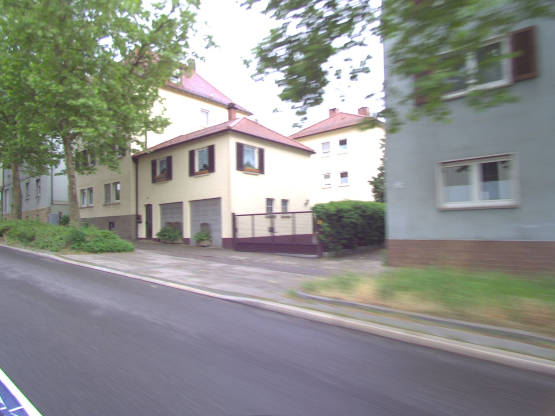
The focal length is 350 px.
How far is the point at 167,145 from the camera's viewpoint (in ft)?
67.9

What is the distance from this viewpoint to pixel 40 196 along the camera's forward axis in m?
32.3

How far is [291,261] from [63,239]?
27.8 feet

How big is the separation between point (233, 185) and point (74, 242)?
712 centimetres

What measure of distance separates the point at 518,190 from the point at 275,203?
38.2 feet

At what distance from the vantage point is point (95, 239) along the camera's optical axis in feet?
42.5

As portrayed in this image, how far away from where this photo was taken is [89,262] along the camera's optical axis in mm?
10097

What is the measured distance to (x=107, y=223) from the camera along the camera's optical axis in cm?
2358

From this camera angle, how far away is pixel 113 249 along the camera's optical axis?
13088mm

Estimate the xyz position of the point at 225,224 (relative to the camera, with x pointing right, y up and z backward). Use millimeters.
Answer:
(-2497, -769, -16570)

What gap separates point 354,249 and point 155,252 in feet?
28.2

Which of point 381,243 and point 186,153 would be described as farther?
point 186,153

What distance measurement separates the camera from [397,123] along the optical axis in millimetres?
7398

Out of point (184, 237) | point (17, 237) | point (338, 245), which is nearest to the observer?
point (338, 245)

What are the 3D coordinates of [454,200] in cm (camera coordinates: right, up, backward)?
(513, 23, -1027)

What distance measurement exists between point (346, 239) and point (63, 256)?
10480mm

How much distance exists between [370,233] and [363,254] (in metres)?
1.45

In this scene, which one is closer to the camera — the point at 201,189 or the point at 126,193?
the point at 201,189

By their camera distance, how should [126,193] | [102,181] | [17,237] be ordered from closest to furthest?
[17,237]
[126,193]
[102,181]

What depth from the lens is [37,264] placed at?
33.4ft

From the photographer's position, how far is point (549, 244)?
8.75m

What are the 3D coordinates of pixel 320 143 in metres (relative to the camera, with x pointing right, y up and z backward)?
(3.89, 5.73, -31.43)

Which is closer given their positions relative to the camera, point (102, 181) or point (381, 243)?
point (381, 243)
